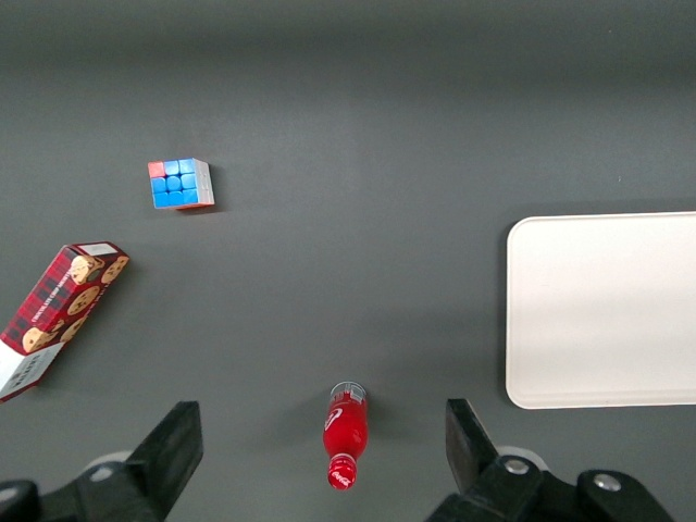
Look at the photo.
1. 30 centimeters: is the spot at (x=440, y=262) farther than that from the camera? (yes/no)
yes
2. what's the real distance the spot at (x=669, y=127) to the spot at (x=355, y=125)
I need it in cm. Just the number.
40.9
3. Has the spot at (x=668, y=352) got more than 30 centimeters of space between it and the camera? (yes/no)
yes
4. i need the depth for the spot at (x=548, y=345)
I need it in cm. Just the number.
57.7
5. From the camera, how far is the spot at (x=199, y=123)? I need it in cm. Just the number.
55.6
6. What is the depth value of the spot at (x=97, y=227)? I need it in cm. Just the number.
57.4
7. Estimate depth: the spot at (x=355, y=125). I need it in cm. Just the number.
55.3
